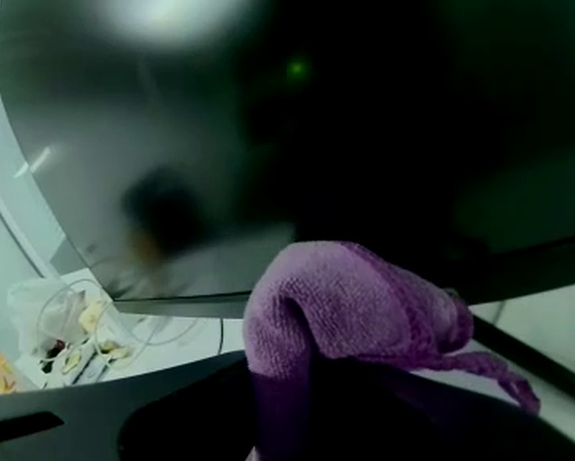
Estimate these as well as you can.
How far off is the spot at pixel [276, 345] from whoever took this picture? 77 millimeters
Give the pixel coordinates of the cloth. [335, 308]
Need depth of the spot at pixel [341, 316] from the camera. 78 millimeters
